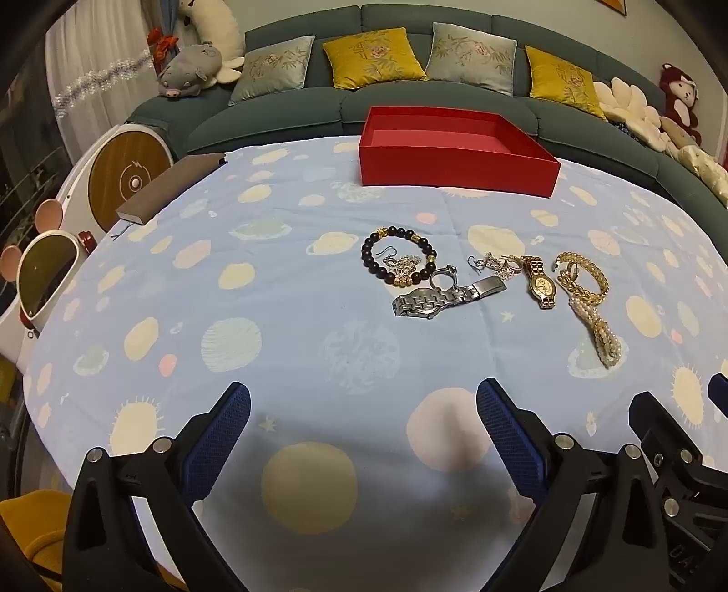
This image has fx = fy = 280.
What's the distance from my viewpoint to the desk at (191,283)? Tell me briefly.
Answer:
Maybe 225 millimetres.
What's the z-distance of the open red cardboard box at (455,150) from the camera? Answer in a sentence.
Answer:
It's roughly 256 millimetres from the lens.
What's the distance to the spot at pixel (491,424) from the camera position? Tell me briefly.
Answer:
94 millimetres from the camera.
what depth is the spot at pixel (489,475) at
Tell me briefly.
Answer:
117 millimetres from the camera.
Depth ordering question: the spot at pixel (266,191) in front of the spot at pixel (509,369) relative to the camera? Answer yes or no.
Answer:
No
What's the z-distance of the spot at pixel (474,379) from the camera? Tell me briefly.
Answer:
Looks like 153 millimetres.
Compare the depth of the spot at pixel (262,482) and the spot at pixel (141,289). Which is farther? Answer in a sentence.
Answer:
The farther one is the spot at pixel (141,289).
